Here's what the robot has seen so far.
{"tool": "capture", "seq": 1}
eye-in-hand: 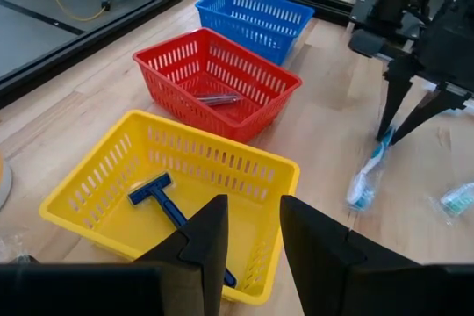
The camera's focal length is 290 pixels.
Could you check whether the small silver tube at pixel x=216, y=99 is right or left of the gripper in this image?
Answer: Left
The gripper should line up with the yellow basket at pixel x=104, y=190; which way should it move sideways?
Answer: Left
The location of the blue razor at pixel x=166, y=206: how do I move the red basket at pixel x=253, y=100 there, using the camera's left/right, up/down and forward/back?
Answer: Left by 0.081 meters, then down by 0.113 meters, then back by 0.120 meters
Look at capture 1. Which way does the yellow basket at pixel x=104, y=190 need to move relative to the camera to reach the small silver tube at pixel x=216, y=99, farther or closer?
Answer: Farther
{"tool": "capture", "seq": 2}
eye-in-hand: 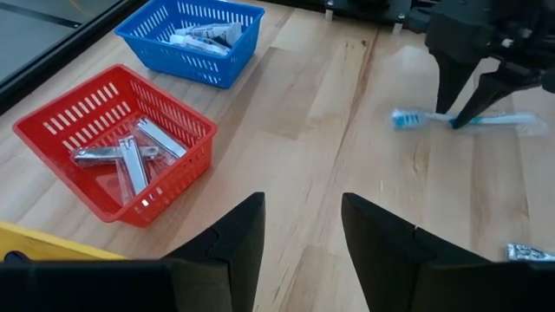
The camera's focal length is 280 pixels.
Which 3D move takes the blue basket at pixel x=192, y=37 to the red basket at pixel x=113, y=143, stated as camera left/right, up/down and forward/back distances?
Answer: Left by 0.060 meters, then down by 0.147 meters, then back by 0.080 meters
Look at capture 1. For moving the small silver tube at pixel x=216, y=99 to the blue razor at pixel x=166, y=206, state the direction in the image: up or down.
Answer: Down
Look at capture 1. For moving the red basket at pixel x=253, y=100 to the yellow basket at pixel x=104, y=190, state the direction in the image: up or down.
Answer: Down
